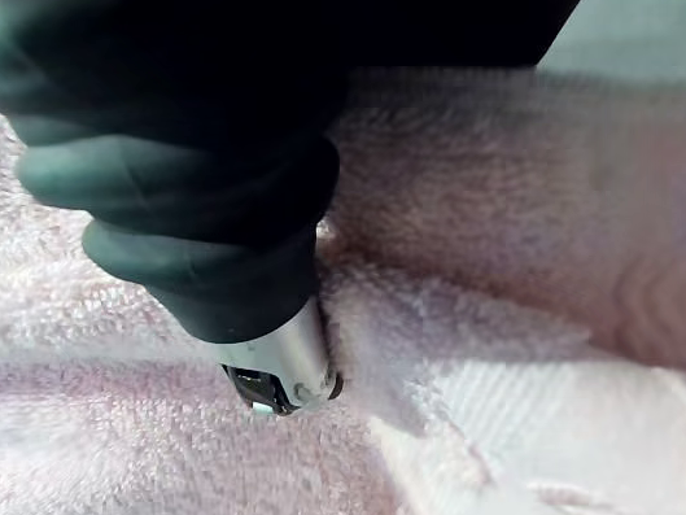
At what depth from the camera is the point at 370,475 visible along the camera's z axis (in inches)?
5.00

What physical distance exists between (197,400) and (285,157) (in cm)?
8.4

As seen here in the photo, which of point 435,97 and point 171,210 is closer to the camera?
point 171,210

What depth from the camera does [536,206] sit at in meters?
0.111

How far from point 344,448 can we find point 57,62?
4.70 inches

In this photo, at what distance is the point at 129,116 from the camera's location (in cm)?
4.9

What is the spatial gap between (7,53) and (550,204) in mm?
119

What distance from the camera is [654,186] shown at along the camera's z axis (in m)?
0.112

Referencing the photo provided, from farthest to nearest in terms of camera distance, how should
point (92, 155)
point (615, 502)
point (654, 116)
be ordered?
point (615, 502) > point (654, 116) > point (92, 155)

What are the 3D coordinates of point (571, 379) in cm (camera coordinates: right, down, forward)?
(6.6, 3.5, 11.5)

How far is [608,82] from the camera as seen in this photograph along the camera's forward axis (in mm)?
88

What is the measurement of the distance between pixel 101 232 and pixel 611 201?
0.425ft

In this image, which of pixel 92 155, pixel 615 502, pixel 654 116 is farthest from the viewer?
pixel 615 502

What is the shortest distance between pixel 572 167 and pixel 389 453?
10.2cm

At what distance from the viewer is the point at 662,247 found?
0.376ft

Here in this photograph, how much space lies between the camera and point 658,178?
0.110 meters

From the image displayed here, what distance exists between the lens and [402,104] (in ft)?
0.315

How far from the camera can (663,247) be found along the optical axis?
0.376 ft

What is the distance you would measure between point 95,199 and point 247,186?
0.024 meters

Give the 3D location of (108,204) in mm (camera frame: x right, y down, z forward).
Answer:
(-38, -9, 63)

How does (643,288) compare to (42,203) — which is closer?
(42,203)

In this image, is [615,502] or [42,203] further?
[615,502]

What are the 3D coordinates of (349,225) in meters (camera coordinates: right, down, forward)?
(0.002, -0.008, 0.091)
